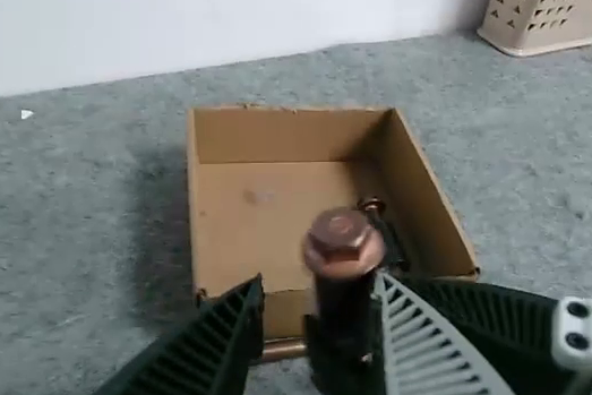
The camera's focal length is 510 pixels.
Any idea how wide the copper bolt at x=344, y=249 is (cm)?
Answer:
2.0 centimeters
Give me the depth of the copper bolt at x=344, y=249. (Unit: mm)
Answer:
125 millimeters
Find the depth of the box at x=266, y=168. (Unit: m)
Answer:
0.385 meters
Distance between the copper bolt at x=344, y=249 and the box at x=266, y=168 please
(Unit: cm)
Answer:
26.5 centimeters
